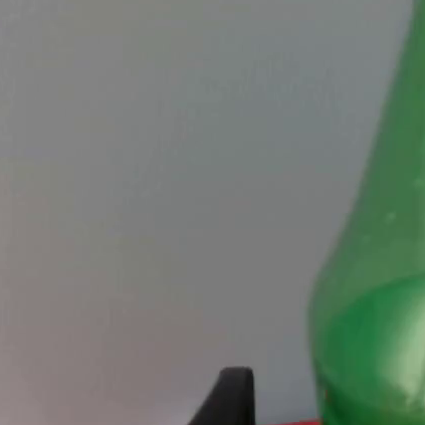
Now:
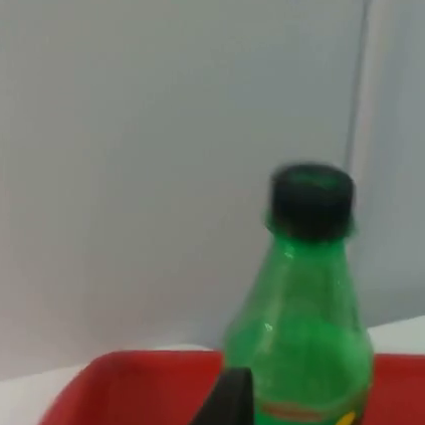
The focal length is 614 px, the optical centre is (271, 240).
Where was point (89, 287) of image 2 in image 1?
[31, 352]
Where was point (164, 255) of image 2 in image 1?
[147, 282]
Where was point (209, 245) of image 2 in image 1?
[216, 258]
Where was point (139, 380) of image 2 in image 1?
out of view
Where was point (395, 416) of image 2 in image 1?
out of view
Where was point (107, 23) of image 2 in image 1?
out of view
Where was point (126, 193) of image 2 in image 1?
[66, 178]
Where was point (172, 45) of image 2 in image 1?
out of view
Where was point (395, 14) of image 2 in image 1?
out of view
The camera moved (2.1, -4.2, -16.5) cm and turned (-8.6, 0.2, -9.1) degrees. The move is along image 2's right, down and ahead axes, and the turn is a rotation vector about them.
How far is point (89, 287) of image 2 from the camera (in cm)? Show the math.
Match in image 1: (31, 352)
Lens distortion: small
Without the rotation = (31, 352) rotated by (8.6, -0.2, 9.1) degrees = (24, 220)
Parallax in y = 220 - 287 = -67 px
Pixels from centre = 220 - 240 = -20 px
Depth = (focal length × move down - pixels from centre × move ahead) / parallax = (614 × (-4.2) - (-20) × (-16.5)) / (-67) = (-2578.8 - 330) / (-67) = -2908.8 / (-67) = 43.4 cm
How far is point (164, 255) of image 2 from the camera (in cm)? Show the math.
Match in image 1: (147, 282)
Lens distortion: small
Without the rotation = (147, 282) rotated by (8.6, -0.2, 9.1) degrees = (147, 170)
Parallax in y = 170 - 255 = -85 px
Pixels from centre = 170 - 240 = -70 px
Depth = (focal length × move down - pixels from centre × move ahead) / parallax = (614 × (-4.2) - (-70) × (-16.5)) / (-85) = (-2578.8 - 1155) / (-85) = -3733.8 / (-85) = 43.9 cm
